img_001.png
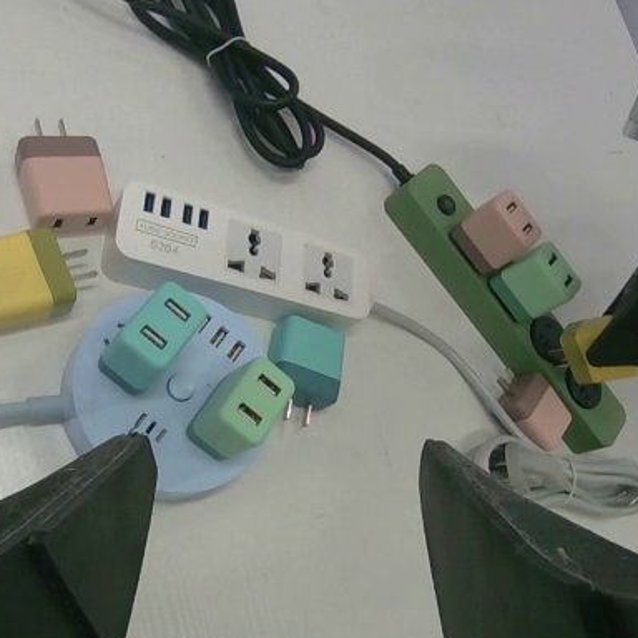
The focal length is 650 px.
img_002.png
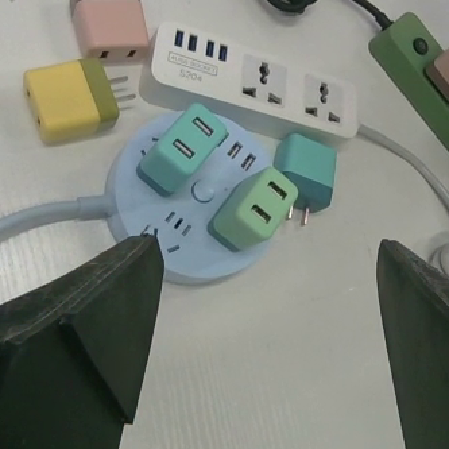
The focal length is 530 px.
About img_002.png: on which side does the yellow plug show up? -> left
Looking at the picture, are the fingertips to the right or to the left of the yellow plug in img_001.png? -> right
